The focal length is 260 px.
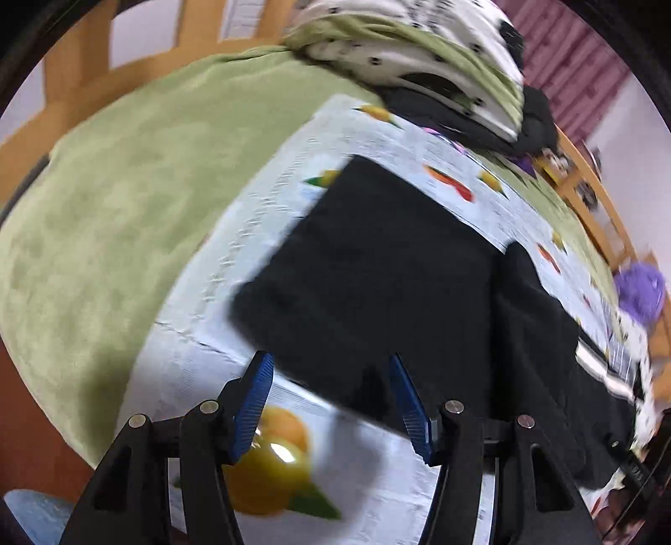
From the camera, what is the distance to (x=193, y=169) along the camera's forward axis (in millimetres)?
175

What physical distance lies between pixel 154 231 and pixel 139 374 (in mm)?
92

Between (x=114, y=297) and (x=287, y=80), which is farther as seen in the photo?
(x=287, y=80)

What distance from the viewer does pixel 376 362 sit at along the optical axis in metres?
0.15

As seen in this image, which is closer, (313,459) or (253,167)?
(313,459)

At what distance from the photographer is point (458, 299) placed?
196 millimetres

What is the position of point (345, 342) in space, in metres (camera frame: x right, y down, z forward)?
(0.008, 0.030, 0.149)

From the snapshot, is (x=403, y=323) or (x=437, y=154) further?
(x=437, y=154)

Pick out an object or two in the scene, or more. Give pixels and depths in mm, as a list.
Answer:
- green blanket (126, 188): 140 mm
- pants (378, 260): 187 mm

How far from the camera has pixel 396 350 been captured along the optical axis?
15.8 centimetres

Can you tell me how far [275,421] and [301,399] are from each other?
0.02m

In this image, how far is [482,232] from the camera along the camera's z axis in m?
0.28

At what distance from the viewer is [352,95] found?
15.43 inches

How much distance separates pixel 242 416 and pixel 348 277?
0.12 meters

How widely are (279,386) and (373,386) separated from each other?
54 millimetres

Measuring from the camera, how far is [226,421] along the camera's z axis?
2.63 inches

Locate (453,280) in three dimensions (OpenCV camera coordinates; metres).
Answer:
(0.105, -0.009, 0.203)

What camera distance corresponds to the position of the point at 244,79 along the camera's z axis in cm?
30.3
